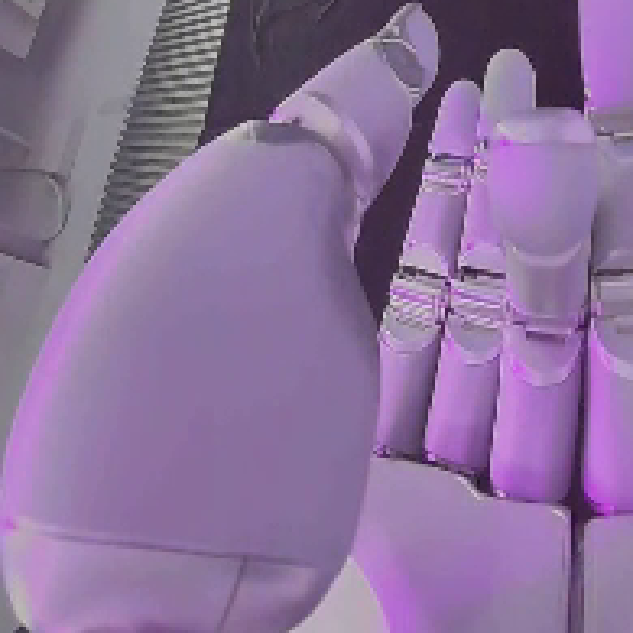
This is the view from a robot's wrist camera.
Who's farther from the camera here, the surface at (206, 95) or the surface at (27, 310)?
My answer is the surface at (27, 310).
Work out how far the surface at (24, 167) is from the camera's viewpoint. Use metres.
Its depth is about 1.51 m.
depth of the surface at (485, 40)
Use metres.
Around 0.73 m.
Could you tell me how far apart the surface at (206, 95) and the surface at (79, 209) really are (metres)?
Around 0.67 m.
How far away from the viewer does the surface at (284, 1) sit (metres)?
Roughly 1.00 m.
